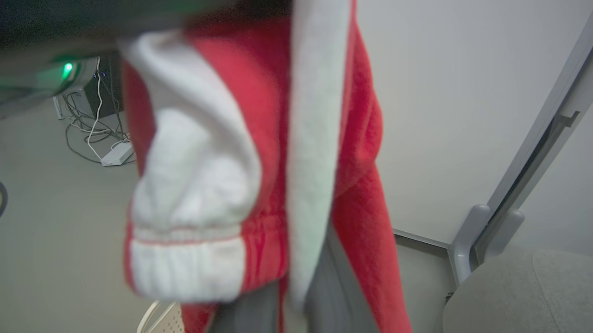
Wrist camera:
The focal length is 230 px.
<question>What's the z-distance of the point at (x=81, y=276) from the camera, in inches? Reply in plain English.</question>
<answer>The point at (x=81, y=276) appears at a camera distance of 22.7 inches.</answer>
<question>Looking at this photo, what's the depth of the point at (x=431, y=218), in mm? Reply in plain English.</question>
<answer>Seen from the camera, the point at (x=431, y=218) lies at a depth of 627 millimetres.</answer>
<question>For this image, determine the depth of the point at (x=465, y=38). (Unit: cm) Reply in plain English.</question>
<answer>The point at (x=465, y=38) has a depth from the camera of 42.0 centimetres.</answer>
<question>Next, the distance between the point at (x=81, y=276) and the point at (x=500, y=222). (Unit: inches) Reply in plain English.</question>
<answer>Taking depth into account, the point at (x=81, y=276) and the point at (x=500, y=222) are 43.9 inches apart.</answer>
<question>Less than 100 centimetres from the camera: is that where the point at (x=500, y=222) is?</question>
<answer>Yes.</answer>
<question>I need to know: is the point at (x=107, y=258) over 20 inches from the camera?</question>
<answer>Yes.</answer>
